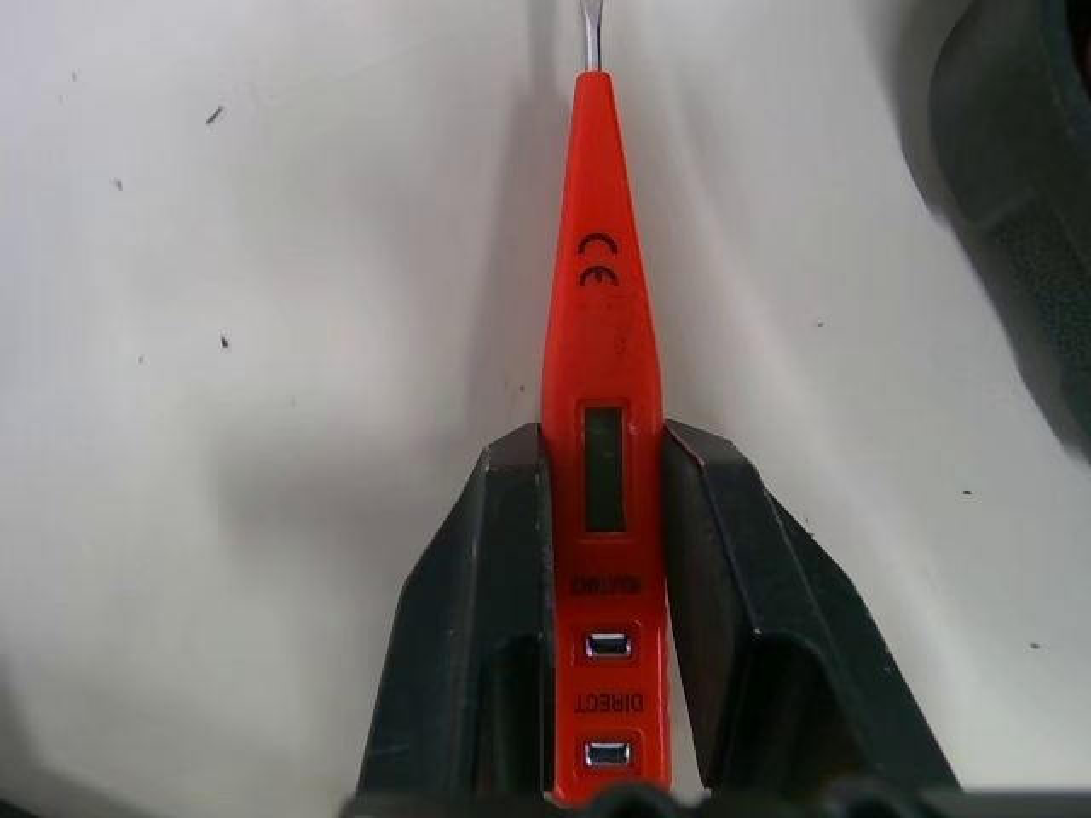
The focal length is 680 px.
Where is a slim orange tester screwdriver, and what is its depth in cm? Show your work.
Position in the image: (602, 426)
Endpoints: (542, 403), (659, 400)
Size in the image = sqrt((659 - 542)^2 + (403 - 400)^2) = 117 px
True size: about 1.6 cm
Distance = focal length * true size / size in the image = 680 * 1.6 / 117 = 9.3 cm
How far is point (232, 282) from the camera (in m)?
0.103
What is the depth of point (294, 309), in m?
0.102
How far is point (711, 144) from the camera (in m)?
0.100
